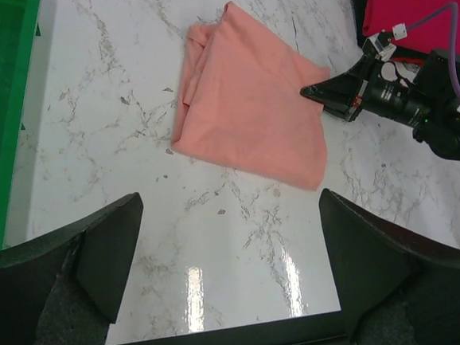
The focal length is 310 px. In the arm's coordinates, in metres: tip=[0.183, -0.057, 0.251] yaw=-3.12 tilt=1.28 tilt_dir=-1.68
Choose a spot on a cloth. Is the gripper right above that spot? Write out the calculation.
Cloth: at (245, 119)
Where the gripper would land: (144, 249)
Offset right in the image ≈ 0.123 m
Offset up in the image ≈ 0.188 m
Image right, in the arm's axes = (cos(yaw), sin(yaw)) = (cos(-3.12), sin(-3.12)) = (-1.000, -0.022)
Image up, in the arm's axes = (-sin(yaw), cos(yaw)) = (0.022, -1.000)
Move = offset right * image right + offset up * image up = 0.123 * (-1.000, -0.022) + 0.188 * (0.022, -1.000) = (-0.119, -0.191) m
Target = tip + move = (0.183, -0.057) + (-0.119, -0.191) = (0.064, -0.248) m
Length of the move = sqrt((-0.119)^2 + (-0.191)^2) = 0.225 m
Lined up (within 0.02 m)? 0.225 >= 0.02, so no
